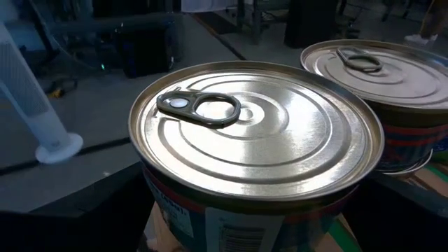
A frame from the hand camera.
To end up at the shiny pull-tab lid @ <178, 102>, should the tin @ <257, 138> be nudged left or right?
Left

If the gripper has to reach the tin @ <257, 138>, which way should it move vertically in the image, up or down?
Up

